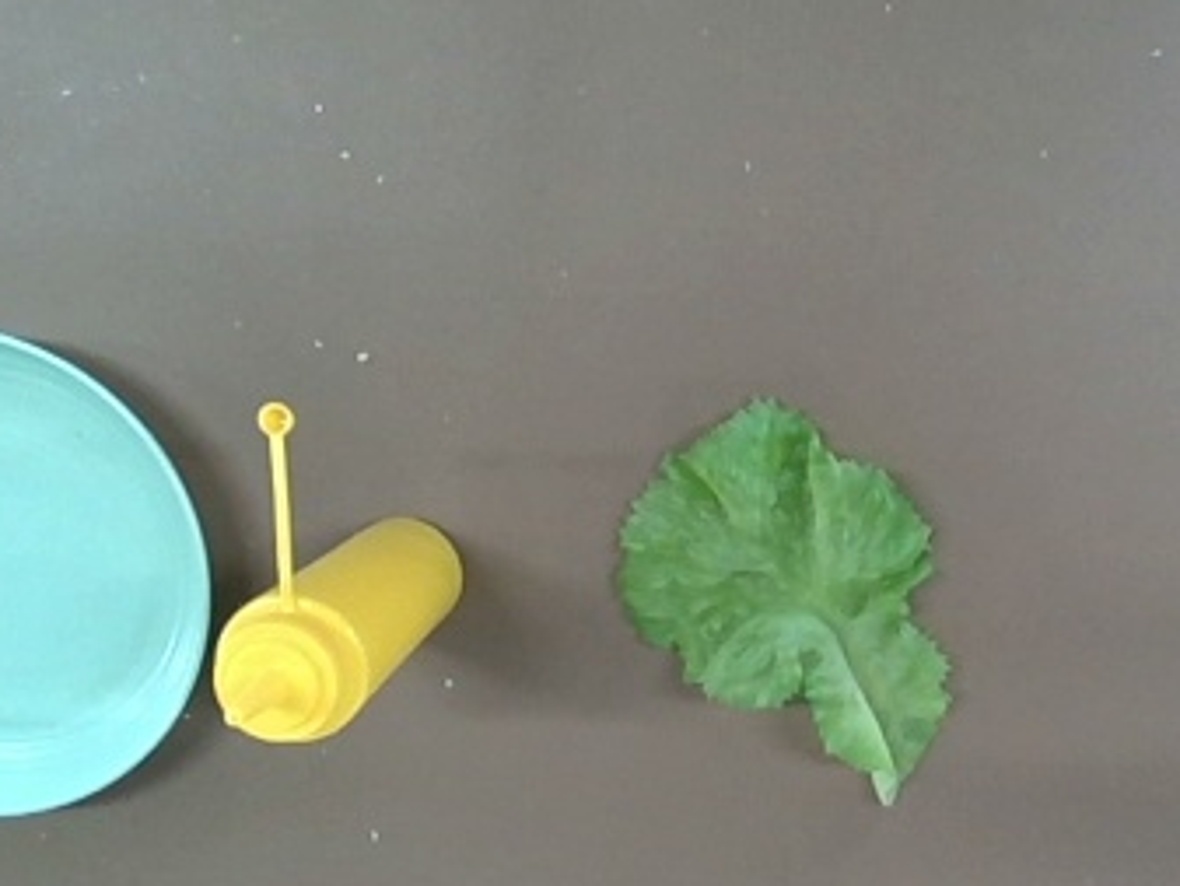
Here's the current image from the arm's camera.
The lettuce at [772, 555]: how wide?
=> Approx. 144 mm.
Depth reading at the yellow squeeze bottle at [313, 642]?
=> Approx. 408 mm.
Tell me how far into the scene the lettuce at [772, 555] sits, measured from the camera.
=> Approx. 542 mm.
